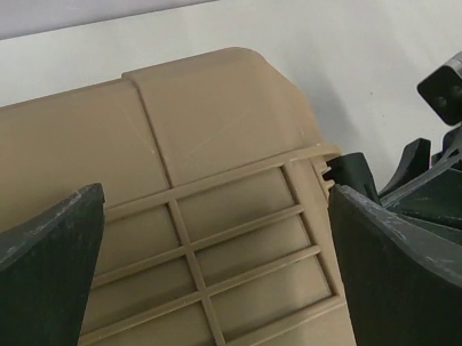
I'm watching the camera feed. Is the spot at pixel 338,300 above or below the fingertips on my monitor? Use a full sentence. In the image, the spot at pixel 338,300 is below the fingertips.
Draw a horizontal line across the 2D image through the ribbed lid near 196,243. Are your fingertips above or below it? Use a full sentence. The fingertips appear above the ribbed lid near 196,243 in the 2D image.
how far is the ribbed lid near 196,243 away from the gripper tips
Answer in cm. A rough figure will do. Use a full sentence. From the fingertips, the distance to the ribbed lid near 196,243 comes to 2 cm.
